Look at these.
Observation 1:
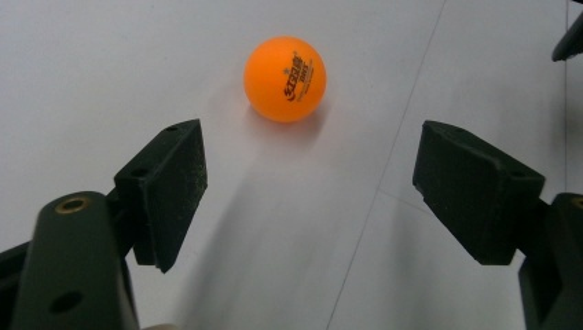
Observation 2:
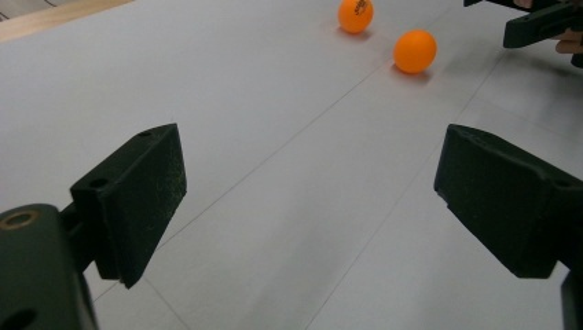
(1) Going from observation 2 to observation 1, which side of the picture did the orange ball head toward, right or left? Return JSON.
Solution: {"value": "left"}
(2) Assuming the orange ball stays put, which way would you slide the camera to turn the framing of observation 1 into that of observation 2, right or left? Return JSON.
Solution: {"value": "left"}
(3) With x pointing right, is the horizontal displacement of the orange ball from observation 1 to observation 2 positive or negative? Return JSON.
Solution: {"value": "positive"}
